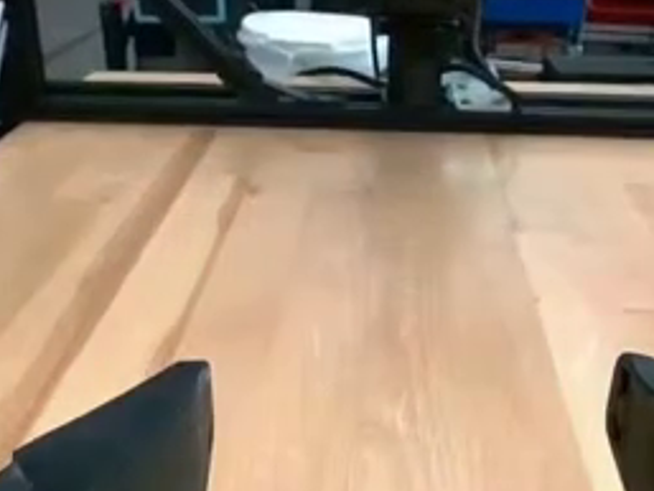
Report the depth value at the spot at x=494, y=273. About 49.5 centimetres from the camera.
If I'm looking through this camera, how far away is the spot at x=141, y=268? 49.5 centimetres.
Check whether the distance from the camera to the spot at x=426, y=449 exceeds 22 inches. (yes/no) no
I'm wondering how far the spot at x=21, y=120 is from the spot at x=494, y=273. Looks like 47.5 centimetres.
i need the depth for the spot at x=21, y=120 Around 75.2 centimetres.
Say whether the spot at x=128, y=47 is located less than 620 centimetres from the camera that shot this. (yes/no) yes
